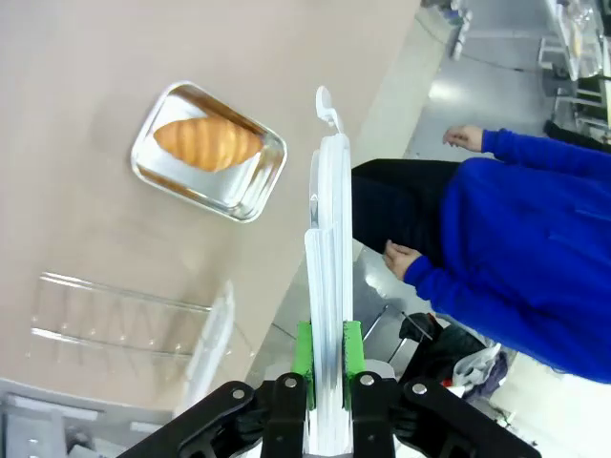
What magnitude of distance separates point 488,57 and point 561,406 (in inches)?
125.44

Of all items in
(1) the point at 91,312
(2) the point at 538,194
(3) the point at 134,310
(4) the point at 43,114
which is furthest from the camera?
(2) the point at 538,194

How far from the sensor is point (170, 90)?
0.373 metres

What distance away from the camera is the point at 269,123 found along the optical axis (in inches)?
19.15

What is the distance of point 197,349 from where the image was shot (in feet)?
1.708

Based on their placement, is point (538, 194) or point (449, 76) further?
point (449, 76)

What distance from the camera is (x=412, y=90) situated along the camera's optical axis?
1.917m

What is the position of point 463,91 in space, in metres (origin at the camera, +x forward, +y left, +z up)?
(2.195, -1.154, 1.065)

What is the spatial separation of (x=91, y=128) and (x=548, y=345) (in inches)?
29.36

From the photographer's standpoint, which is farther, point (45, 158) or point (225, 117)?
point (225, 117)

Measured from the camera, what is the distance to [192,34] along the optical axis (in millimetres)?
383

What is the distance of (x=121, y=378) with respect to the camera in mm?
457

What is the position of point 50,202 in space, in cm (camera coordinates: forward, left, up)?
(34.4, 31.4, 4.2)

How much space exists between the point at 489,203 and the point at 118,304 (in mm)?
634

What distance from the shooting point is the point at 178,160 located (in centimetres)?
42.8

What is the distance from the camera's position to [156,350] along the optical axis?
0.481m

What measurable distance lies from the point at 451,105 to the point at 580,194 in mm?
1960

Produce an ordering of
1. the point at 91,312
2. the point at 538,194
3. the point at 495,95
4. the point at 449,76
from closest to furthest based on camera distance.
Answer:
the point at 91,312, the point at 538,194, the point at 449,76, the point at 495,95

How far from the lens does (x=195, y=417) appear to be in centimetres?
8.2

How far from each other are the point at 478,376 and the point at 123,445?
1944 millimetres

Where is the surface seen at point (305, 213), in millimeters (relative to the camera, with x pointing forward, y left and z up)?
(570, 1, 39)

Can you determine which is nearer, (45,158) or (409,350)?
(45,158)

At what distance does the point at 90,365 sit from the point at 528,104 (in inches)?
156.32
